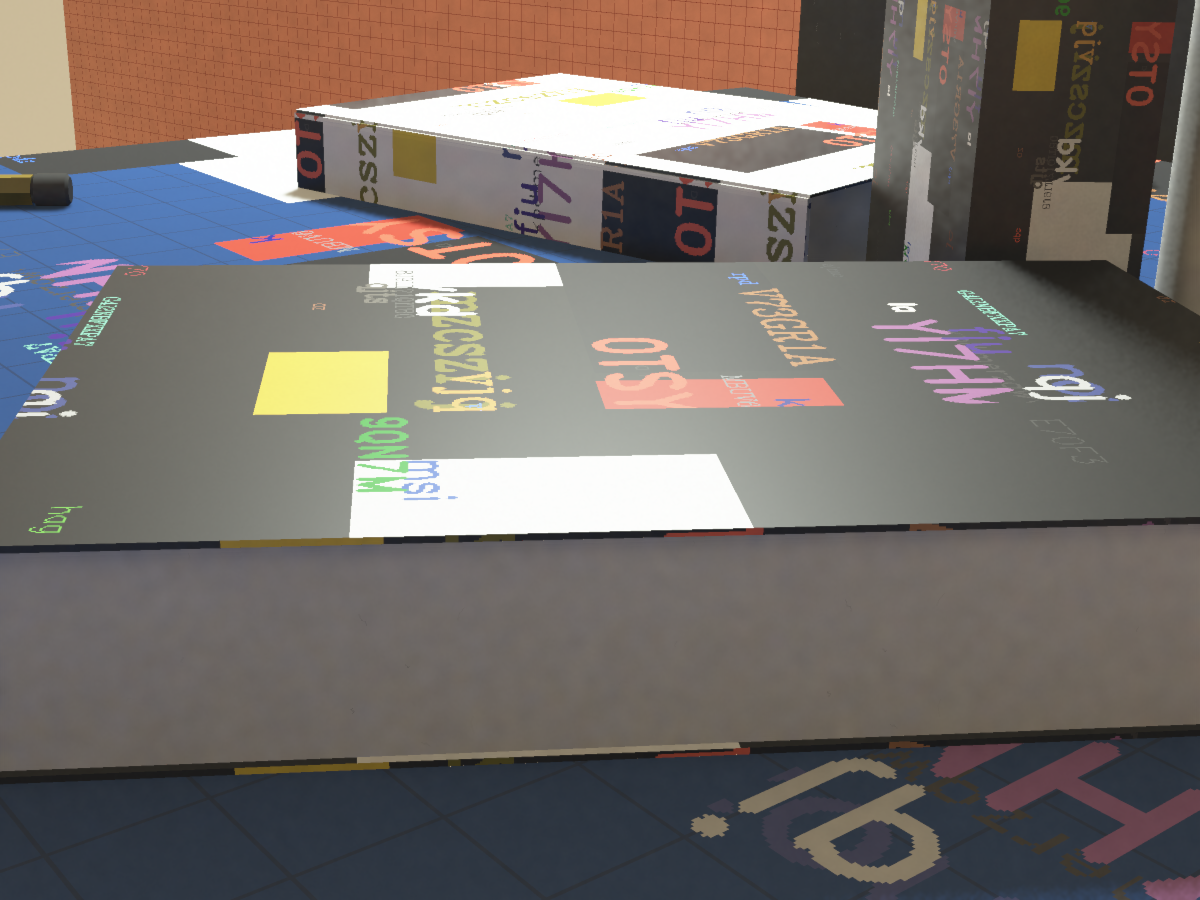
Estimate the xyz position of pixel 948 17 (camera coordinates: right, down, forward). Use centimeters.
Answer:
(8.0, -10.0, 37.7)

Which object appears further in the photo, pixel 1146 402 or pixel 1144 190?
pixel 1144 190

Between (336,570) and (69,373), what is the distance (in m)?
0.08

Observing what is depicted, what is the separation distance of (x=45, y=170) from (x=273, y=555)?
430 mm

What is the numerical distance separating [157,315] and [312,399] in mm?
57

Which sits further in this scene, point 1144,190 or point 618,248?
point 618,248

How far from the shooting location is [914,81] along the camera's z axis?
40.7 cm

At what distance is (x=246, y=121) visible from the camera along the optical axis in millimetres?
4819

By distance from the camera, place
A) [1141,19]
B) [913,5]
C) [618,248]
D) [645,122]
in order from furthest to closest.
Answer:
[645,122] > [618,248] > [913,5] > [1141,19]

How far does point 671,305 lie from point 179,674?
0.433 feet

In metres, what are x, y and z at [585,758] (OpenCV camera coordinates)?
(-0.002, 0.041, 0.215)

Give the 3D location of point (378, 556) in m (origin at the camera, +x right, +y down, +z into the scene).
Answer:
(-0.028, 0.013, 0.204)

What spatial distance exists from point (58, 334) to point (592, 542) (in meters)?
0.23

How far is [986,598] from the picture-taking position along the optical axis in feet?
0.71

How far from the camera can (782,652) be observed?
0.705ft

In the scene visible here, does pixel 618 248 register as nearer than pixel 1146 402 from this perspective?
No

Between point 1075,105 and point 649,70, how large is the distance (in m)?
3.60

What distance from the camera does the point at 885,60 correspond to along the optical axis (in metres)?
0.44

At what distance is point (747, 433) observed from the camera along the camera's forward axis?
240 mm

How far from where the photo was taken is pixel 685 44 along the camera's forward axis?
3782 millimetres

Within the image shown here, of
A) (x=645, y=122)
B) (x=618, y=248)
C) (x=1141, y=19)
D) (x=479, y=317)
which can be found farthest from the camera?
(x=645, y=122)

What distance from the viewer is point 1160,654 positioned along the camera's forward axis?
22.1 centimetres

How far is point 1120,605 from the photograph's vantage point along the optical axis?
0.22 meters
